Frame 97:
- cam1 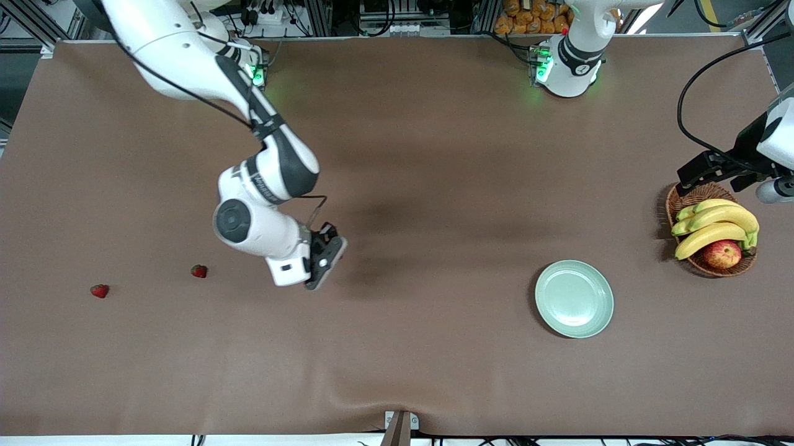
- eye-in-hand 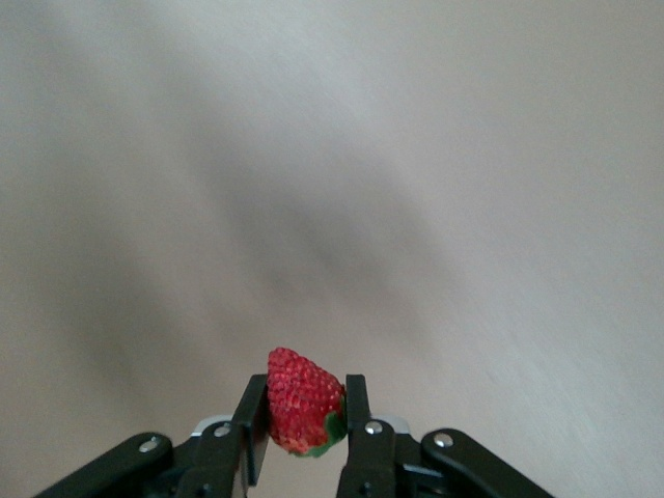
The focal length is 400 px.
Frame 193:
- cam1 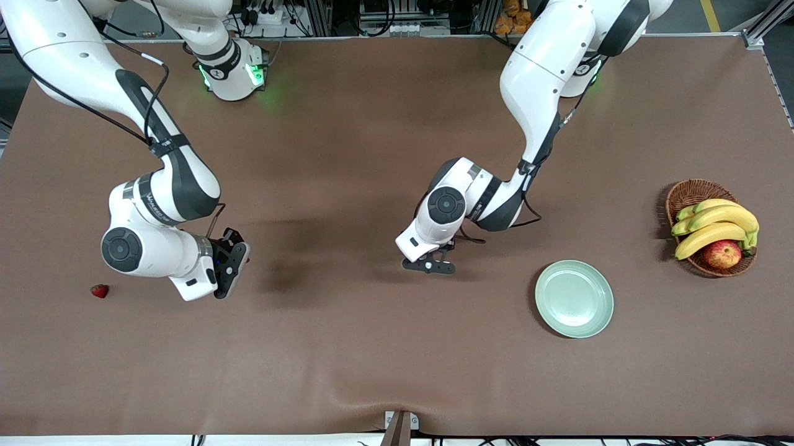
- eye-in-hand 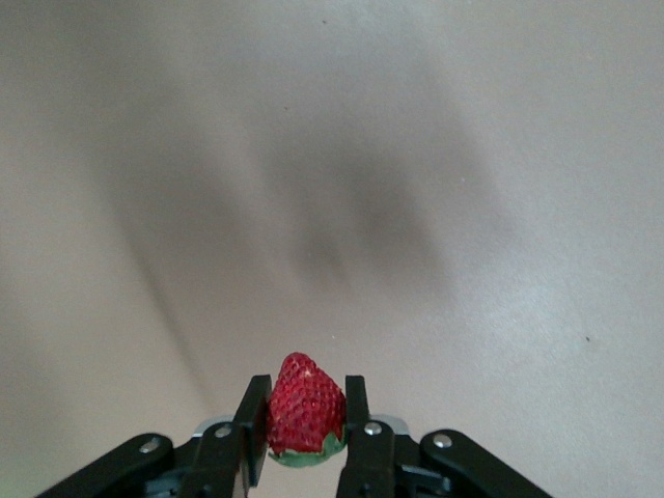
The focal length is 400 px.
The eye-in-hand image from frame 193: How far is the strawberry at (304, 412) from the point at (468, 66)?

19.5 cm

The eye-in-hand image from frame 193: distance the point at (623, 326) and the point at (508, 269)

6.5 cm

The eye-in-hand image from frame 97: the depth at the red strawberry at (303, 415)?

13.2 cm

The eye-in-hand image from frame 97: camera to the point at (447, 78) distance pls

25.2 cm

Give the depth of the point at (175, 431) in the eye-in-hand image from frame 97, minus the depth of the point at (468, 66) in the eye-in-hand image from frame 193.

5.9 cm

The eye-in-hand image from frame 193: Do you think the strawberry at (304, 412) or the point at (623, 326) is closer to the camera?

the strawberry at (304, 412)

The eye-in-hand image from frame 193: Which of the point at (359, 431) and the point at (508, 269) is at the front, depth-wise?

the point at (359, 431)

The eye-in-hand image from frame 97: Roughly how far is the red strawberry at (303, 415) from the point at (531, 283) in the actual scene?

16.1 cm

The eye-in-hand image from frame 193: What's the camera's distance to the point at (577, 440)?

22.7 cm

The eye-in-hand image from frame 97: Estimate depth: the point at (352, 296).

25.4 cm

